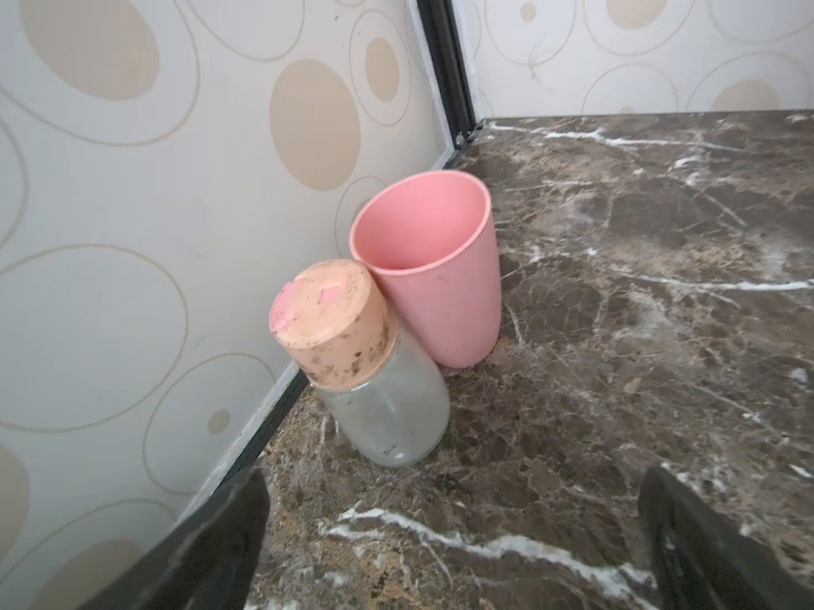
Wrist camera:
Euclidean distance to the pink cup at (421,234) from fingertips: 6 inches
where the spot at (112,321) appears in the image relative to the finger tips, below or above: above
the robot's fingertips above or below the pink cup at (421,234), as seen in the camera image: below
